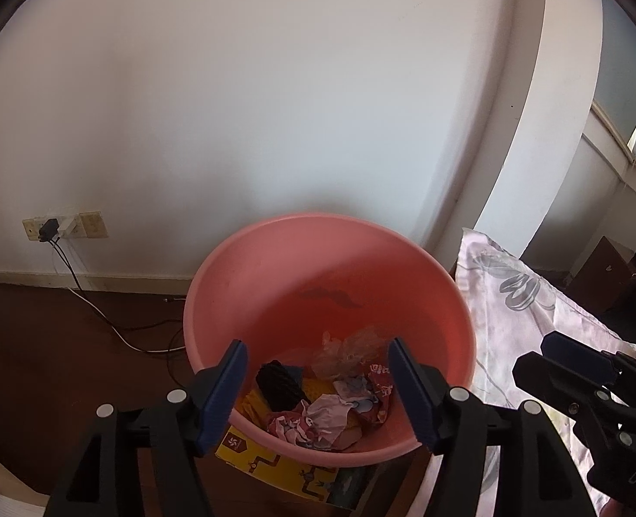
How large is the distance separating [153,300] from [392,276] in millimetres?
781

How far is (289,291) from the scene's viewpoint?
31.3 centimetres

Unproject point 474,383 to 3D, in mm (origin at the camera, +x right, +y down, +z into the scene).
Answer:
(129, 100, 174)

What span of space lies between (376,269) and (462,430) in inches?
9.35

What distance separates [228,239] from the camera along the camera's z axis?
221 mm

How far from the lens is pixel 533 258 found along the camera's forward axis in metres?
1.052

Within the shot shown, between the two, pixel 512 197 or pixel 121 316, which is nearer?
pixel 512 197

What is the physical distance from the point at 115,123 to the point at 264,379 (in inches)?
24.30

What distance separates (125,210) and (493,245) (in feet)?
2.661

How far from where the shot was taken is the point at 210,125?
0.481 metres

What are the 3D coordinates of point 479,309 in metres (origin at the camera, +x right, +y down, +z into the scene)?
(0.171, 0.052, 0.241)

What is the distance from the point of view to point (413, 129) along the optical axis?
1.730 ft

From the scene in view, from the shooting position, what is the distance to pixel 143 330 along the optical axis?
660mm

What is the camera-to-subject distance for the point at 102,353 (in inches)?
22.55

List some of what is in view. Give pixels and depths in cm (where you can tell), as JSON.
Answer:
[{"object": "clear plastic wad", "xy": [352, 350]}, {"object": "cable", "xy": [66, 260]}, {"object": "yellow box", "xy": [270, 463], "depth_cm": 27.0}, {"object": "pink bucket", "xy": [278, 285], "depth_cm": 29.7}]

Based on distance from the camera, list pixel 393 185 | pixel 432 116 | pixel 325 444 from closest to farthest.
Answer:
pixel 325 444 → pixel 432 116 → pixel 393 185

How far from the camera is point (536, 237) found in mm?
952

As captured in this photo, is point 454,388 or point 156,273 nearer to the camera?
point 454,388
